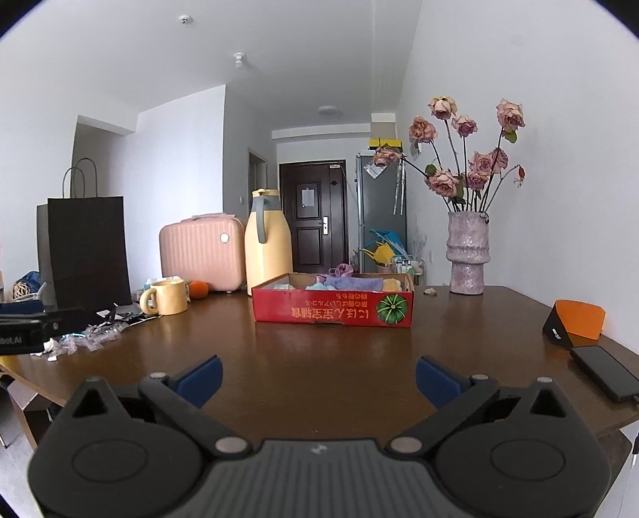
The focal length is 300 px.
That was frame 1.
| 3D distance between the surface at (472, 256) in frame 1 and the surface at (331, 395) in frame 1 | 0.63 m |
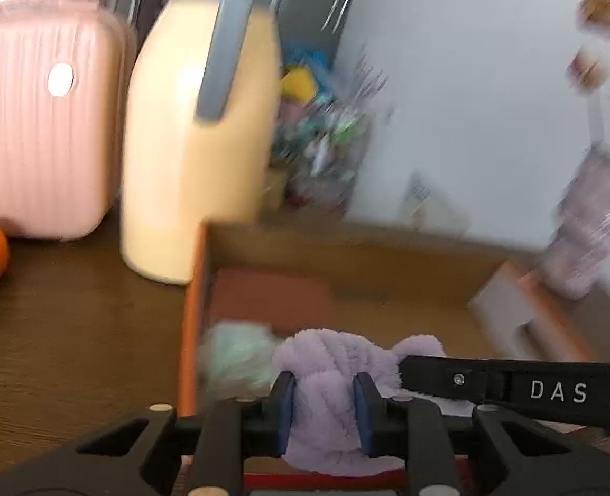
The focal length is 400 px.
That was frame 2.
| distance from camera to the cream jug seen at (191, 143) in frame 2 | 0.30 m |
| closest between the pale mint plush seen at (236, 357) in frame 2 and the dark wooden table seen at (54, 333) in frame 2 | the pale mint plush |
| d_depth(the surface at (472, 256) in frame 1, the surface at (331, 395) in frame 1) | 0.44 m |
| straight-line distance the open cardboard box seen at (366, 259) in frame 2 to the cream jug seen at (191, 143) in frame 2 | 0.19 m |
